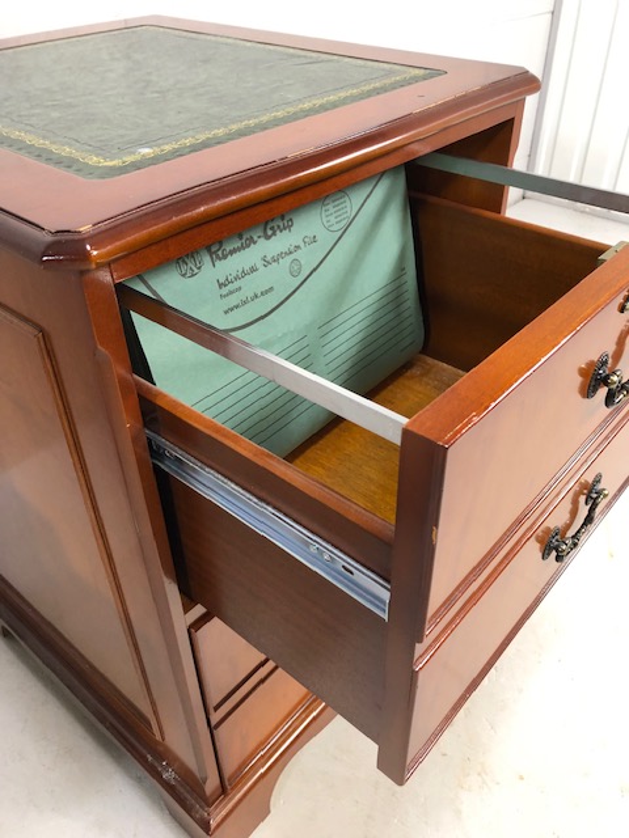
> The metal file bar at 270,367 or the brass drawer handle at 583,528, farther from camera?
the brass drawer handle
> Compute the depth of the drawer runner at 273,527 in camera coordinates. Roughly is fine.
~38 in
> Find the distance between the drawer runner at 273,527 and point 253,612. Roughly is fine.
~5 in
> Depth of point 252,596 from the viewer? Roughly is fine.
~41 in
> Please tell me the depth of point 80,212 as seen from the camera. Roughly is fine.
~35 in
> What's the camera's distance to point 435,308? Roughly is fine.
~56 in
